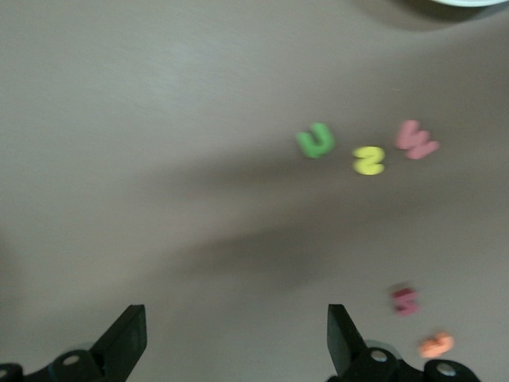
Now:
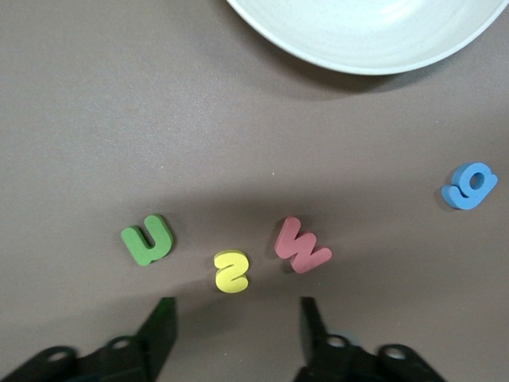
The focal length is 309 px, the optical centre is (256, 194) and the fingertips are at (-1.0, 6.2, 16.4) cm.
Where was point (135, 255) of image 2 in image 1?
[308, 150]
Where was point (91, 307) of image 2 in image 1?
[278, 187]
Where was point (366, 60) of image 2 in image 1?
out of view
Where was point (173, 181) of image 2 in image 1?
[333, 98]
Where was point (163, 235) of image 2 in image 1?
[328, 136]
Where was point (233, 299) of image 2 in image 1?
[372, 180]
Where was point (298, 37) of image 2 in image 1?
out of view
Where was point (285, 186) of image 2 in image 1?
[406, 98]
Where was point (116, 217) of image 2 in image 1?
[295, 126]
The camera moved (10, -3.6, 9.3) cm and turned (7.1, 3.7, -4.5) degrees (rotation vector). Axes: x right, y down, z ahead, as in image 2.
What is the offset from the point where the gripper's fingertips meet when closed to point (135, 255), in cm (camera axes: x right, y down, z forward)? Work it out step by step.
In image 1: (308, 150)
Lens distortion: small
Corrected for the turn = (308, 150) rotated by (-7.1, -3.7, 4.5) degrees = (289, 192)
Shift in x = 289 - 135 = 154 px
Pixels from centre = 289 - 256 = 33 px
Depth = (focal length * move right - pixels from centre * move ahead) / shift = (309 * 10 - 33 * 9.3) / 154 = (3090 - 306.9) / 154 = 2783.1 / 154 = 18.1 cm
Right of the camera = (x - centre x) * depth / focal length = (135 - 256) * 18.1 / 309 = -7.1 cm
Down from the camera = (y - centre y) * depth / focal length = (255 - 194) * 18.1 / 309 = 3.6 cm
From the fingertips = (right, down, depth) - fingertips = (-7.1, 3.6, 18.1) - (-1.0, 6.2, 16.4) = (-6.1, -2.6, 1.7) cm
Would the fingertips close on that exact spot? no
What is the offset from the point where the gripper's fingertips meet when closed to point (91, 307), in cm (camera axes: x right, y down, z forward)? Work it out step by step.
In image 1: (278, 187)
Lens distortion: small
Corrected for the turn = (278, 187) rotated by (-7.1, -3.7, 4.5) degrees = (257, 226)
Shift in x = 257 - 91 = 166 px
Pixels from centre = 257 - 256 = 1 px
Depth = (focal length * move right - pixels from centre * move ahead) / shift = (309 * 10 - 1 * 9.3) / 166 = (3090 - 9.3) / 166 = 3080.7 / 166 = 18.6 cm
Right of the camera ~ -10.1 cm
Down from the camera ~ 6.9 cm
From the fingertips = (right, down, depth) - fingertips = (-10.1, 6.9, 18.6) - (-1.0, 6.2, 16.4) = (-9.1, 0.7, 2.2) cm
Would the fingertips close on that exact spot? no
